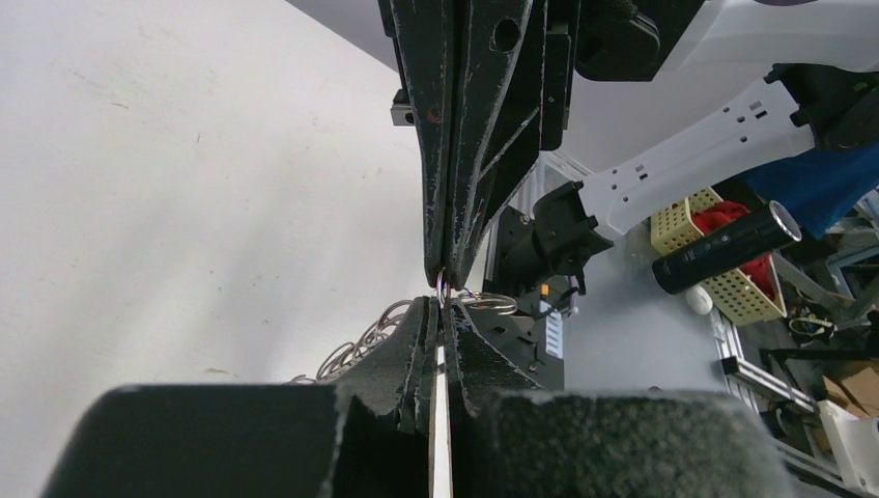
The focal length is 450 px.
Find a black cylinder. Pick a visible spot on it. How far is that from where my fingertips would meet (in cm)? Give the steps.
Where the fingertips would meet: at (441, 308), depth ≈ 14.9 cm
Black cylinder: at (764, 230), depth ≈ 66.1 cm
Ahead = object depth - fingertip depth = 66.1 - 14.9 = 51.2 cm
Right of the fingertips ≈ 47.5 cm
Down from the fingertips ≈ -5.0 cm
Distance = √(ahead² + right² + down²) = √(51.2² + 47.5² + (-5.0)²) = 70.0 cm
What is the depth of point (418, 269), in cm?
51.1
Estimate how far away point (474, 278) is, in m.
0.56
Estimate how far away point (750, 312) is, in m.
0.85
